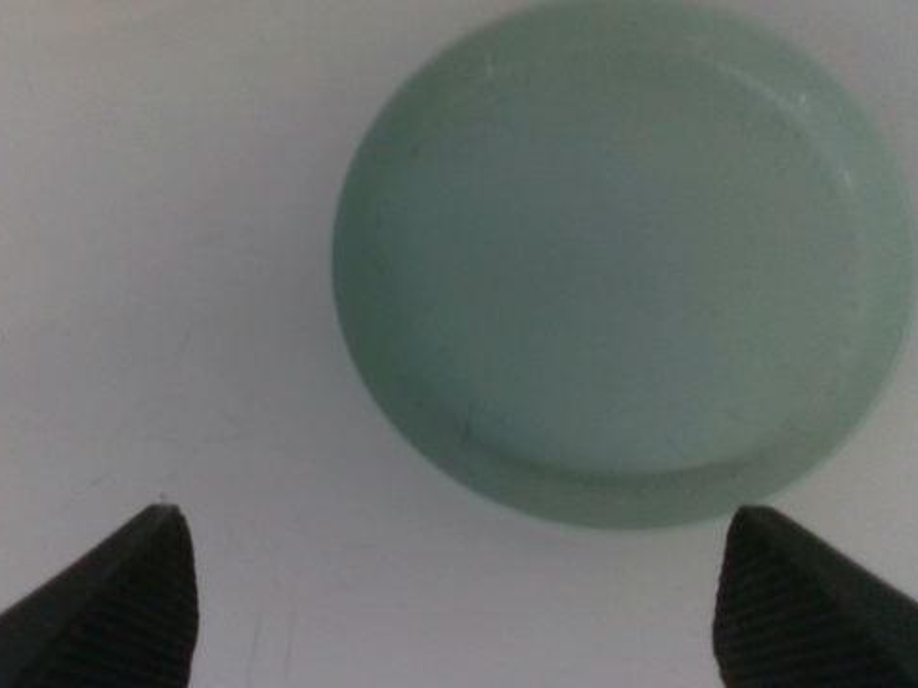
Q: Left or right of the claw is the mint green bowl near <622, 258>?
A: Right.
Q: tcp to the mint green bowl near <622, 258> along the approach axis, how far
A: About 19.0 cm.
